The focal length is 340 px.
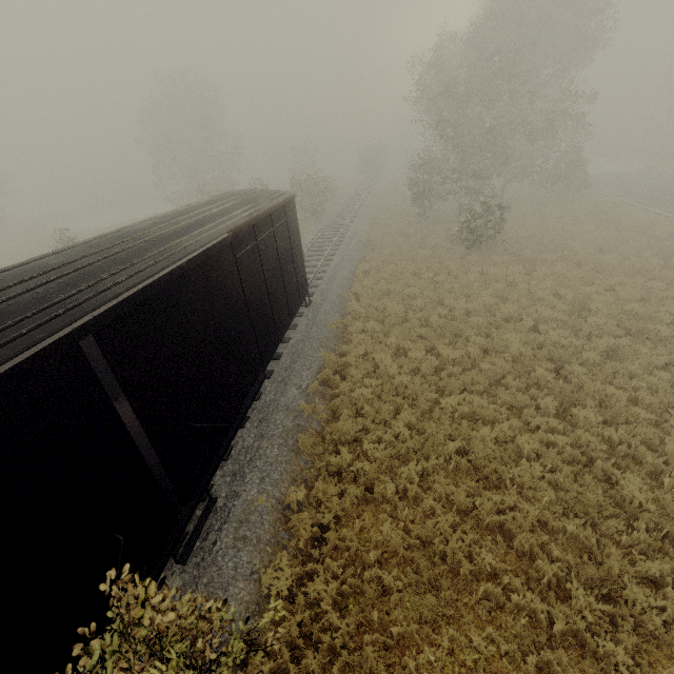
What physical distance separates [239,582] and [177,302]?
4.86 metres

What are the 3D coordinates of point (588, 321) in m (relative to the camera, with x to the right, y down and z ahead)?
(8.94, -0.54, 12.00)

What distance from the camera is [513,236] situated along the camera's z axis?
2197cm

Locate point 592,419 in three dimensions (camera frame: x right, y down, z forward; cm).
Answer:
(610, 197, 805)

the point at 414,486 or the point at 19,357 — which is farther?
the point at 414,486

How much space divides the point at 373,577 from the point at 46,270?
6.99 metres

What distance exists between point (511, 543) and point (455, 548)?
3.36 feet

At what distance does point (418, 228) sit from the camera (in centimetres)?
2575

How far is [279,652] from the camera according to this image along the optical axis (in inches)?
203

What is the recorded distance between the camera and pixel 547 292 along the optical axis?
556 inches

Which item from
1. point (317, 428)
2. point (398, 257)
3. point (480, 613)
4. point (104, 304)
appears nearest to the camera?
point (104, 304)

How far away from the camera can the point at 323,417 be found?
9430mm

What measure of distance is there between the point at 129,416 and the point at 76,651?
250 inches

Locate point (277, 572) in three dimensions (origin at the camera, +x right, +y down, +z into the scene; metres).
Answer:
(-1.07, 4.24, 6.07)

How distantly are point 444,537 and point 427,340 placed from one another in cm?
721

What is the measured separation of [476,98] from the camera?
21.5 meters

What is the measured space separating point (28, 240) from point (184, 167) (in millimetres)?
19446

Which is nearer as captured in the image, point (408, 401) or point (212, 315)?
point (212, 315)

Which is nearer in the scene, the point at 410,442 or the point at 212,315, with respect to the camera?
the point at 212,315

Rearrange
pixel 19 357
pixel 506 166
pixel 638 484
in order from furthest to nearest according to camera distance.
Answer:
1. pixel 506 166
2. pixel 638 484
3. pixel 19 357
